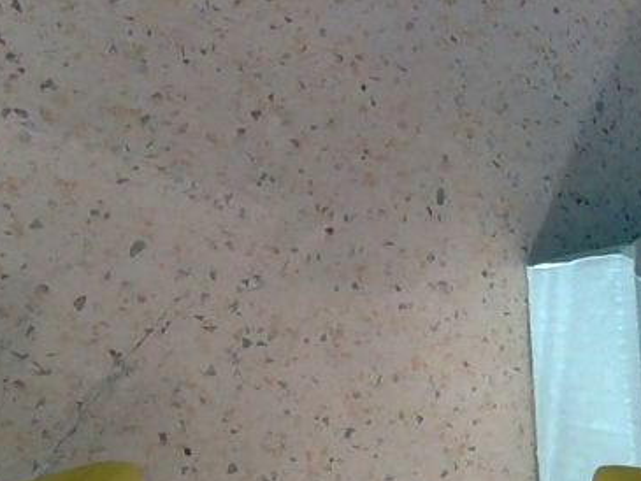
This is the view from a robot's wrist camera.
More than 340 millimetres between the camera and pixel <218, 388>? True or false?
False
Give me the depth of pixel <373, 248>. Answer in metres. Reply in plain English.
Seen from the camera, pixel <373, 248> lies at a depth of 0.203 metres.
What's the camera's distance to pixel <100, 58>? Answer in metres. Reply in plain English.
Measured from the camera, pixel <100, 58> is 0.174 metres away.
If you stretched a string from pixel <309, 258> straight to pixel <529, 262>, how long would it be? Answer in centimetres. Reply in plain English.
The actual distance between pixel <309, 258> and pixel <529, 262> is close to 8.2 centimetres.
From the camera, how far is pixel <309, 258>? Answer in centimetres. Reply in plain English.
The camera sees pixel <309, 258> at a depth of 19.3 centimetres.
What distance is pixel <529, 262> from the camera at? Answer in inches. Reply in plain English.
Pixel <529, 262> is at a depth of 9.0 inches.
